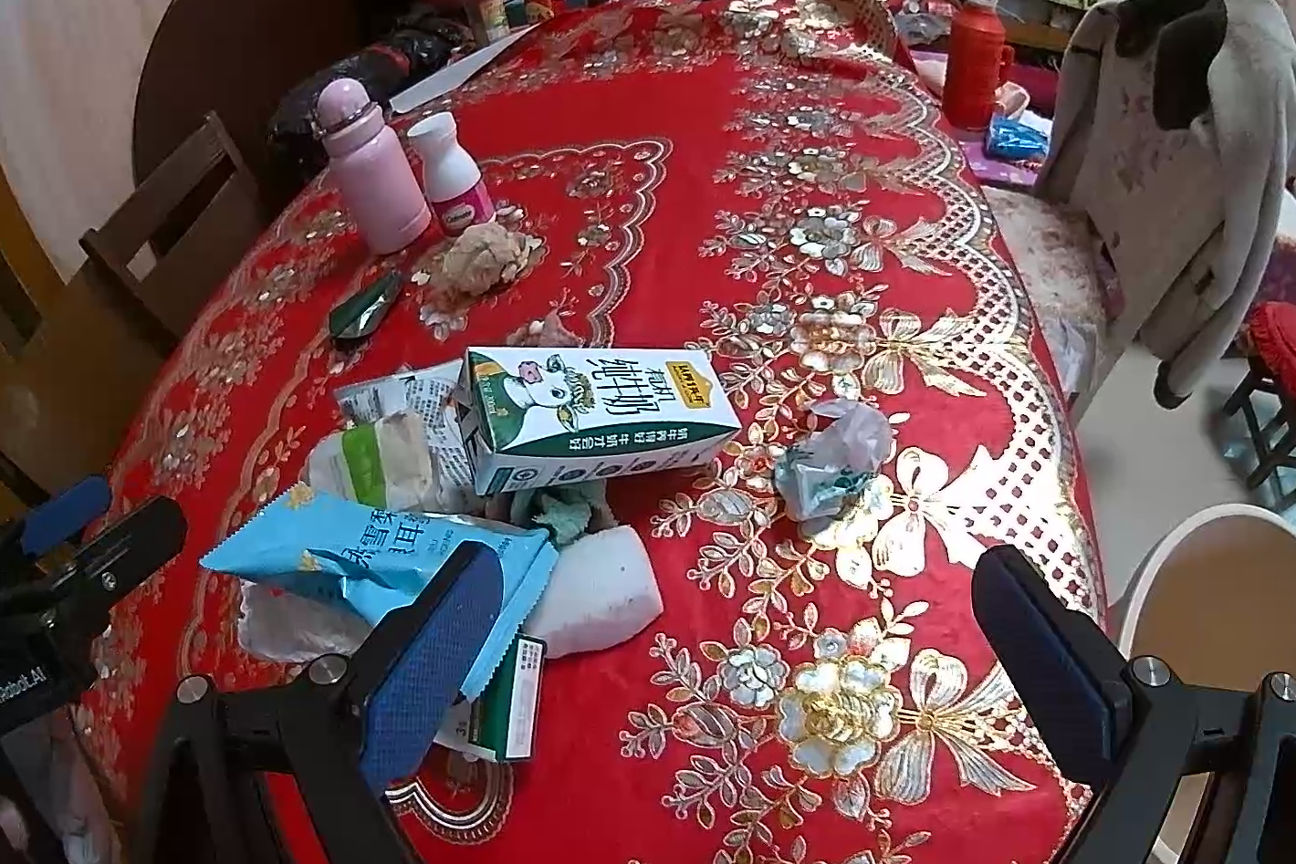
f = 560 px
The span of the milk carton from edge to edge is 5.5 cm.
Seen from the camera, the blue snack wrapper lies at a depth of 17.0 cm.
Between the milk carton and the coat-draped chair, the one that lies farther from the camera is the coat-draped chair.
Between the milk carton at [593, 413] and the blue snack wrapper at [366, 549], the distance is 10.4 cm.
